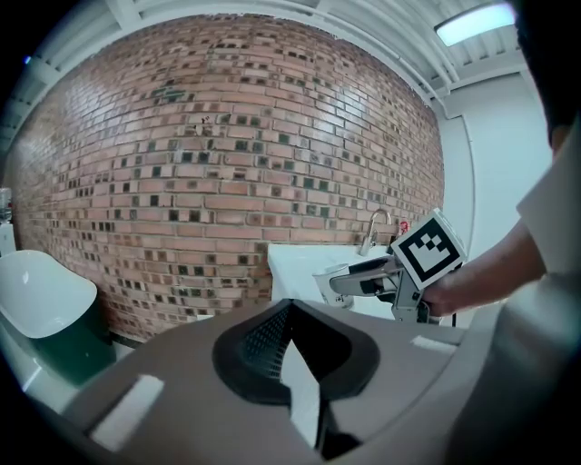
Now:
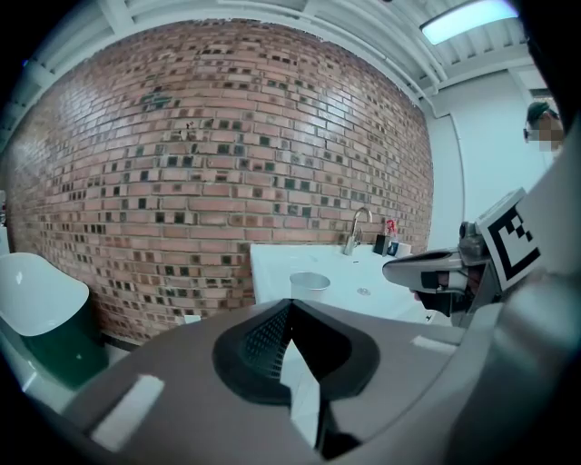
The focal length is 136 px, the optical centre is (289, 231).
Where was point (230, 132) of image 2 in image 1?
[248, 128]
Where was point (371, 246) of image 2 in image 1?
[385, 247]
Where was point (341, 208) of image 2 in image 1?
[358, 209]
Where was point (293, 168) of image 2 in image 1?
[312, 167]
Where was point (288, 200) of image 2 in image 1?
[306, 199]
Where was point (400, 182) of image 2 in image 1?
[414, 183]
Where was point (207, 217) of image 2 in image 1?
[224, 216]
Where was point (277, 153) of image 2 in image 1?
[296, 151]
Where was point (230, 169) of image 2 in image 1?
[248, 166]
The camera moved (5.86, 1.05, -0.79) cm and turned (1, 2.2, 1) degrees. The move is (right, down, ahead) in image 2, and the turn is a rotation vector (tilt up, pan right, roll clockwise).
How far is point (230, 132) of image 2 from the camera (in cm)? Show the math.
Same point in image 1: (248, 128)
Lens distortion: too large to triangulate
Estimated depth ~ 49.1 cm
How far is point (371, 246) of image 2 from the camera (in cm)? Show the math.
Same point in image 1: (385, 247)
Lens distortion: too large to triangulate
Estimated depth ~ 81.7 cm
